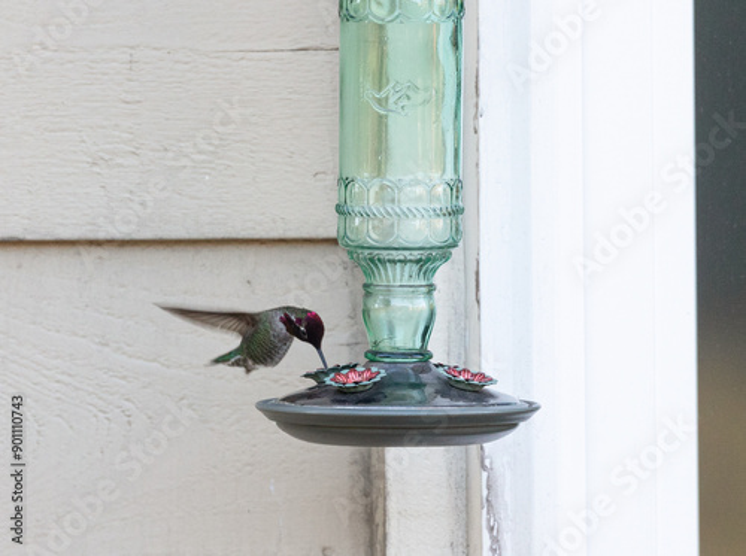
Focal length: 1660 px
camera range to the hovering hummingbird located at 260,333 - 115.6 cm
the hovering hummingbird located at 260,333 end-to-end length - 11.6 cm
the gray feeder tray long side - 15.3 cm
the gray feeder tray camera depth - 90.5 cm
